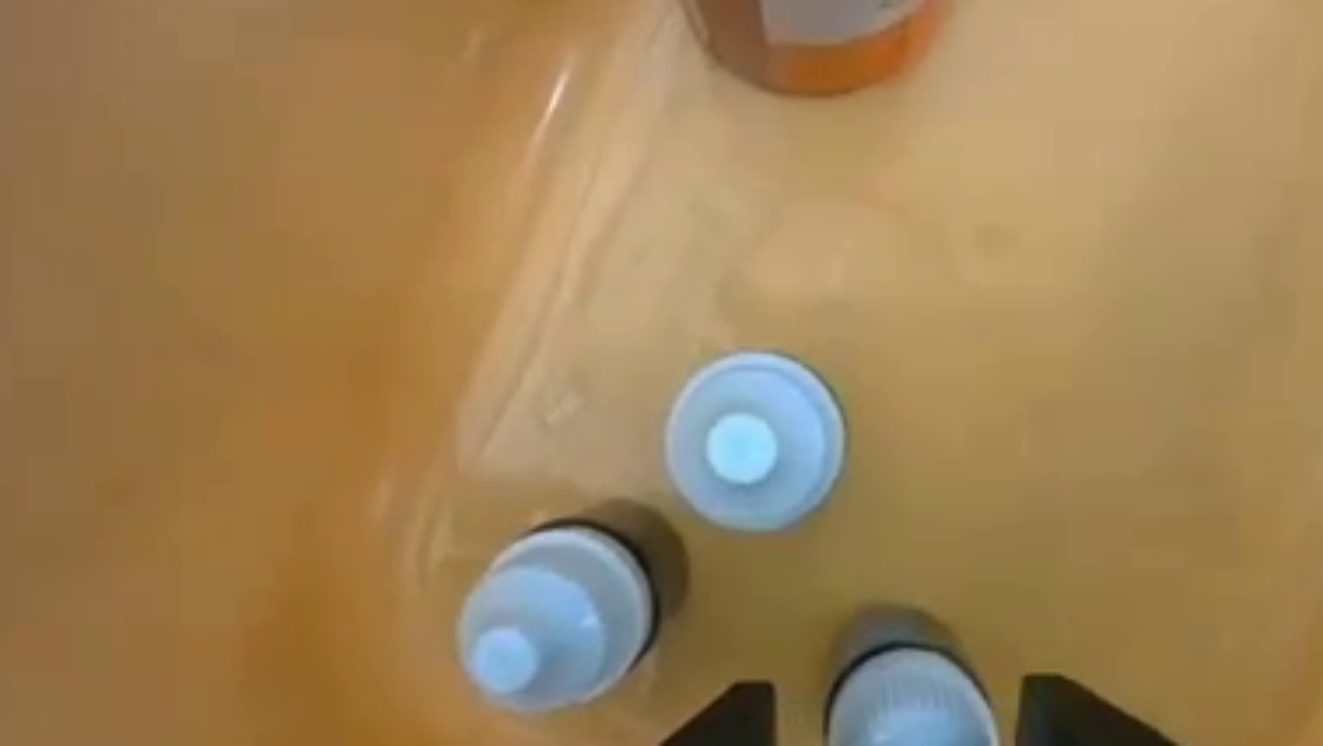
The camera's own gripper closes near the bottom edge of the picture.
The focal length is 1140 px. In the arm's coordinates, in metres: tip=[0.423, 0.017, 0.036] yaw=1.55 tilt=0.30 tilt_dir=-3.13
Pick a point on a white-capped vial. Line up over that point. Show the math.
White-capped vial: at (908, 737)
Spot straight below the gripper: (909, 733)
Offset right in the picture ≈ 0.000 m
Offset up in the picture ≈ 0.001 m
Picture right, in the arm's axes = (cos(yaw), sin(yaw)) = (cos(1.55), sin(1.55)) = (0.021, 1.000)
Picture up, in the arm's axes = (-sin(yaw), cos(yaw)) = (-1.000, 0.021)
Move = offset right · picture right + offset up · picture up = 0.000 · (0.021, 1.000) + 0.001 · (-1.000, 0.021) = (-0.001, 0.000) m
Target = tip + move = (0.423, 0.017) + (-0.001, 0.000) = (0.422, 0.017) m
Distance to move = √((-0.001)² + 0.000²) = 0.001 m
Lined up to begin with (within 0.02 m)? 0.001 < 0.02, so yes
